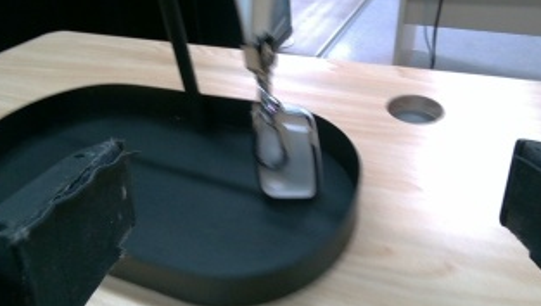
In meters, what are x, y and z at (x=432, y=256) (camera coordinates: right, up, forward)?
(0.092, -0.059, 0.212)

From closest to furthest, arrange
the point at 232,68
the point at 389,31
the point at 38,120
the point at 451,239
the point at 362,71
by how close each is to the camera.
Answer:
the point at 451,239 < the point at 38,120 < the point at 362,71 < the point at 232,68 < the point at 389,31

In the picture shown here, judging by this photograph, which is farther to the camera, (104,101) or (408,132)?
(104,101)

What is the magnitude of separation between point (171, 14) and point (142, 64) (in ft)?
0.707

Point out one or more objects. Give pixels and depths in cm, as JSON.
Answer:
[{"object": "clip", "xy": [289, 153], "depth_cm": 22.2}]

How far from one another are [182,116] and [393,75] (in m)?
0.218

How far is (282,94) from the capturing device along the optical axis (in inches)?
14.58

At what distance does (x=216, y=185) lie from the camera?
27.1cm

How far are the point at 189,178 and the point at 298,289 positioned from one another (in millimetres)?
119

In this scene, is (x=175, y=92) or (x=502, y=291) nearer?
(x=502, y=291)

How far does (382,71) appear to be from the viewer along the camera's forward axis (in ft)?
1.286

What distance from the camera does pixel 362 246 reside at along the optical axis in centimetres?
22.2

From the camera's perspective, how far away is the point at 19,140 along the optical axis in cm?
32.9

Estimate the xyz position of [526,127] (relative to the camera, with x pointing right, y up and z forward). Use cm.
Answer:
(21.0, 2.1, 29.7)

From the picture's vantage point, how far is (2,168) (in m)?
0.311

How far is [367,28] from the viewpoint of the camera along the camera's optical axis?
86.68 inches

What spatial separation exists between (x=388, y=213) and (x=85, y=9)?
1319mm

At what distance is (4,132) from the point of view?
318mm
